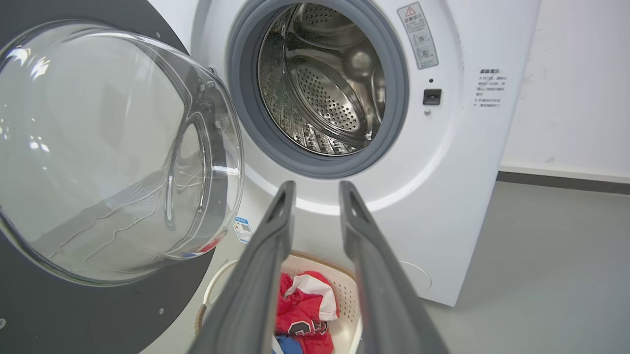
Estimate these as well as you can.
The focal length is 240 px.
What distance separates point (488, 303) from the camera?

21.7 inches.

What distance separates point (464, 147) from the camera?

13.4 inches.

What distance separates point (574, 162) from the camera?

30.5 inches.

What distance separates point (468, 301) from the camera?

22.2 inches.

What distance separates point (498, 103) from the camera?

11.6 inches.

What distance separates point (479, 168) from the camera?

13.7 inches.

